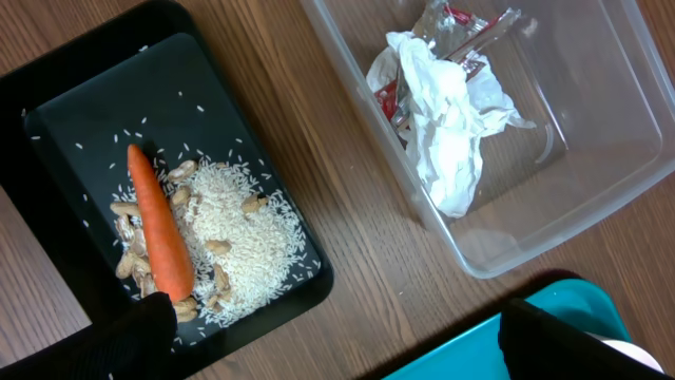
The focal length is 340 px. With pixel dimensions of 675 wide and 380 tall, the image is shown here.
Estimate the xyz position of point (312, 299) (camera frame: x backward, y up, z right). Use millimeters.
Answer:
(-308, -97, -24)

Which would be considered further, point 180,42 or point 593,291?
point 593,291

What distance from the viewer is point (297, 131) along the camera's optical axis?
30.9 centimetres

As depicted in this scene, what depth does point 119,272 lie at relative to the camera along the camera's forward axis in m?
0.30

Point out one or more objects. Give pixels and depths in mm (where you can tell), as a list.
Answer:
- crumpled white napkin [448,117]: 250 mm
- clear plastic tub [592,211]
- shallow black tray [84,117]: 292 mm
- red-and-white wrapper [463,32]: 295 mm

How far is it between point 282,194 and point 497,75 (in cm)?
22.7

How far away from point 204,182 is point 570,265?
14.11 inches

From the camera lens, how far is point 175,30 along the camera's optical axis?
29.1 centimetres

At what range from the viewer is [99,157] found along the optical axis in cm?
29.5

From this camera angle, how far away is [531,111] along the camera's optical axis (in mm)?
322

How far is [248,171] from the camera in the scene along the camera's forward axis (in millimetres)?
304

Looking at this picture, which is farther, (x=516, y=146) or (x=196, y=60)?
(x=516, y=146)

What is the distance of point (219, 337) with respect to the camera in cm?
30.8

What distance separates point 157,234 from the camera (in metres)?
0.28

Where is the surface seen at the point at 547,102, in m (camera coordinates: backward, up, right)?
(-0.321, 0.084, 0.197)

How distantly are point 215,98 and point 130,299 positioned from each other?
0.639 feet

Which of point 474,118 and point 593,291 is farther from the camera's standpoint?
point 593,291

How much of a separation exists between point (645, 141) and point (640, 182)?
0.04 meters
